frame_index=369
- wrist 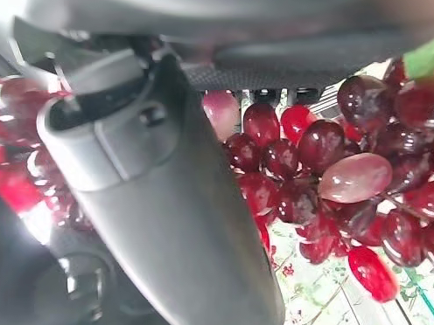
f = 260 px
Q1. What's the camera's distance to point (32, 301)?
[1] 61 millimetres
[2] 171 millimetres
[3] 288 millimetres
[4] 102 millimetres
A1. 4

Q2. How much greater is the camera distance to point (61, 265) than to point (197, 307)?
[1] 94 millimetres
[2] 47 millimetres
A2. 2

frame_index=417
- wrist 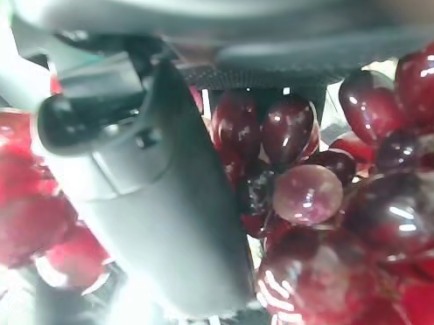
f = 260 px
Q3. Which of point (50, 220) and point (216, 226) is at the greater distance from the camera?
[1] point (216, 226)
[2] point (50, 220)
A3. 2

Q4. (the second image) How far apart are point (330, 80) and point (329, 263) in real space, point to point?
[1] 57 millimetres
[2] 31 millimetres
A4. 1

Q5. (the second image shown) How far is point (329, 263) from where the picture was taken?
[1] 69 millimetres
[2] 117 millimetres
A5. 1

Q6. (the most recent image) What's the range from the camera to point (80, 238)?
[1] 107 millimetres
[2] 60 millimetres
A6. 1

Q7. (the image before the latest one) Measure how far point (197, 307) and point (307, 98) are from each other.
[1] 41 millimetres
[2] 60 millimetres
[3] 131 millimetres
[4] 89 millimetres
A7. 4

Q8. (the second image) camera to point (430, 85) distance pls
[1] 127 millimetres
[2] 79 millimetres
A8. 2

